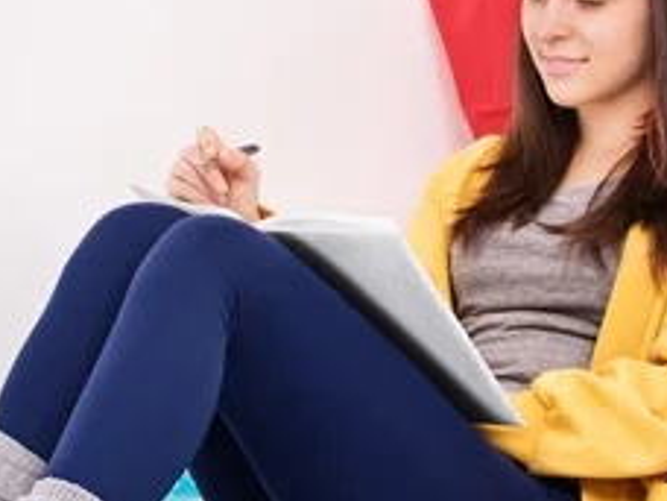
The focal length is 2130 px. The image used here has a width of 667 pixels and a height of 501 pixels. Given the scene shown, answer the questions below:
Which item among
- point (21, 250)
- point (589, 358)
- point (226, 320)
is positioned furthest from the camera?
point (21, 250)

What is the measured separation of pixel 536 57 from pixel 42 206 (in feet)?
2.34

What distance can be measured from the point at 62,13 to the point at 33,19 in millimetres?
41

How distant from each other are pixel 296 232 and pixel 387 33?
1110mm

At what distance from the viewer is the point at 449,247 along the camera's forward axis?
7.19 feet

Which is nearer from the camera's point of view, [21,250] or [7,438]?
[7,438]

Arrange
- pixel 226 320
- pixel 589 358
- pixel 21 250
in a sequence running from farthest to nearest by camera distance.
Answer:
pixel 21 250
pixel 589 358
pixel 226 320

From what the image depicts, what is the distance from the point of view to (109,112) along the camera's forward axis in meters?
2.62

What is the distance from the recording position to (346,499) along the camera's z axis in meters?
1.77

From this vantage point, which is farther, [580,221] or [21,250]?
[21,250]

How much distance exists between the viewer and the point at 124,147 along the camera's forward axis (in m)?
2.63

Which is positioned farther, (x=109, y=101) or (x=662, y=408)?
(x=109, y=101)

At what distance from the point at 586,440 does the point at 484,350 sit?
0.26 metres

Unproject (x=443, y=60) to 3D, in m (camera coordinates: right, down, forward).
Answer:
(0.15, -0.26, 2.89)

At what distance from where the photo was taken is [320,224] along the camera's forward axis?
173 cm

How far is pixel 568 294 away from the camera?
2031 mm

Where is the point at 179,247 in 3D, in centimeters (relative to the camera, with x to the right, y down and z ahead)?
(-12, 0, 167)

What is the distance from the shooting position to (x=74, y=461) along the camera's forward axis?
1556mm

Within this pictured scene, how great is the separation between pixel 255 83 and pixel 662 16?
2.51 feet

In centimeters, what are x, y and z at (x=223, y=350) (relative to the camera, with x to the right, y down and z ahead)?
(-9, 8, 166)

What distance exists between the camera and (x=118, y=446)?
1.56m

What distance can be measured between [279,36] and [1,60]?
399 millimetres

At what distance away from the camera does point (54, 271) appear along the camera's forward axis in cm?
258
